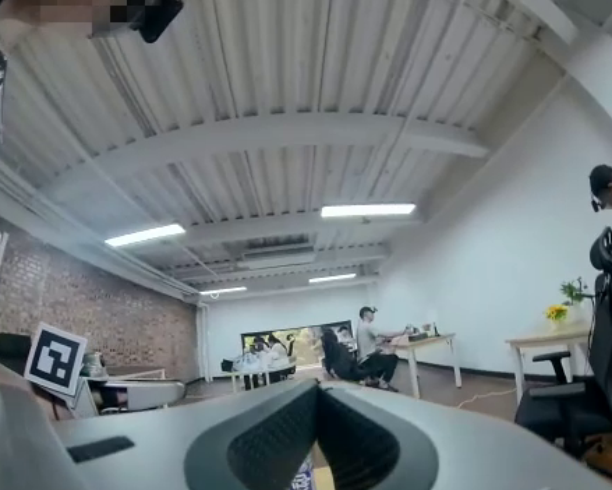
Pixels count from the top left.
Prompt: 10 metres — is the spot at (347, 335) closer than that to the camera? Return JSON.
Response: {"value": true}

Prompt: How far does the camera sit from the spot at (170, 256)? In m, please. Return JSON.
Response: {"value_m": 4.03}

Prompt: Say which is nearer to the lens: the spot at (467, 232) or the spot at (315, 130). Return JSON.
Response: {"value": "spot at (315, 130)"}

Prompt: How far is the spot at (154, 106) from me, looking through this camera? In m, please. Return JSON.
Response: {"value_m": 1.48}

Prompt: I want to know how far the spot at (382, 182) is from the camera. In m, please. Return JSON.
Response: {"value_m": 2.87}

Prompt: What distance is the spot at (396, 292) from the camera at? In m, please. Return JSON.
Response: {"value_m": 4.51}

